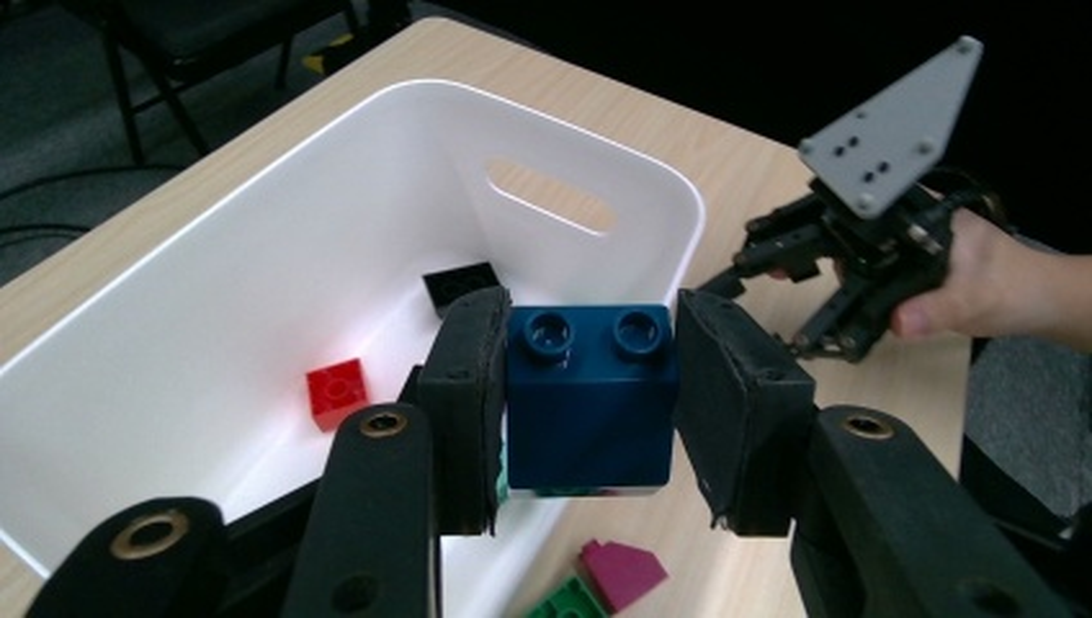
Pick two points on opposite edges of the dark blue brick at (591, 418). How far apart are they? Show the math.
True size ~ 3.2 cm
Endpoints: (589, 308), (594, 493)
Size in pixels = sqrt((594 - 589)**2 + (493 - 308)**2) = 185 px
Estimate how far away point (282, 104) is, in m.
1.548
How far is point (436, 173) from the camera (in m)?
0.337
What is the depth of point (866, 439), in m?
0.065
